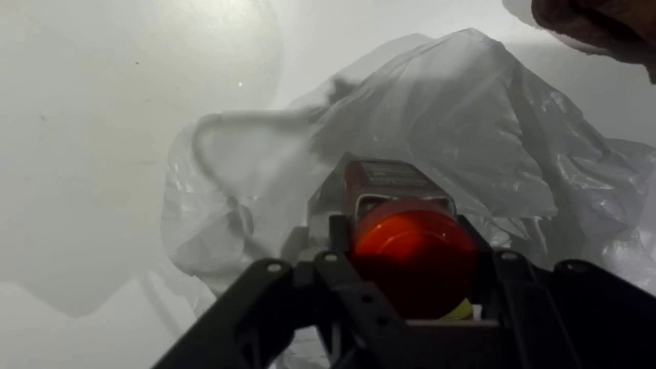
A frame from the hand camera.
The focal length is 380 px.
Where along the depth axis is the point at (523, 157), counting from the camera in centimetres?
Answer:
~23.2 centimetres
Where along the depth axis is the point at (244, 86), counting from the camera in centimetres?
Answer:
~24.1 centimetres
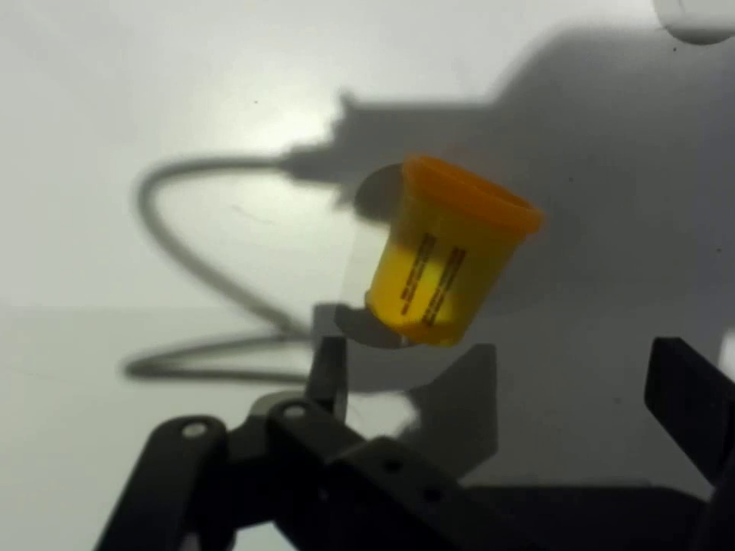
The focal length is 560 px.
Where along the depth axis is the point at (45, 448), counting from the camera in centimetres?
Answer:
~24.1 centimetres
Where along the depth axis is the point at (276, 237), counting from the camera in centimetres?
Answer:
~22.2 centimetres
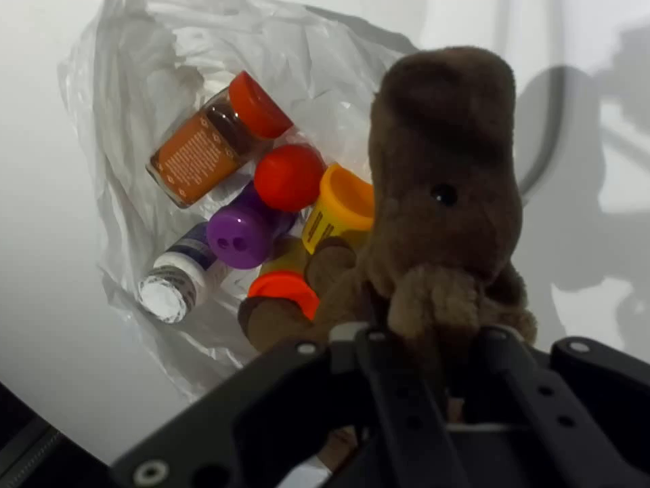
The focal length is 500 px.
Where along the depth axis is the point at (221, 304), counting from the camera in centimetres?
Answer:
~41.0 centimetres
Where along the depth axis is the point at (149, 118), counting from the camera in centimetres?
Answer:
~33.9 centimetres
